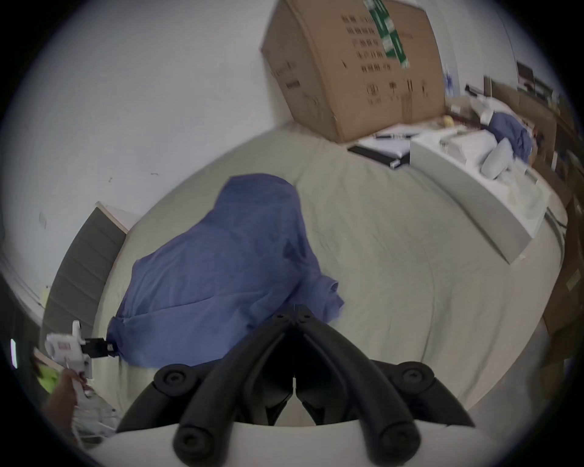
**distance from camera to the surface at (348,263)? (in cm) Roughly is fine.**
22cm

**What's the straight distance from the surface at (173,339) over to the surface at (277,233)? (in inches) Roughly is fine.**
11in

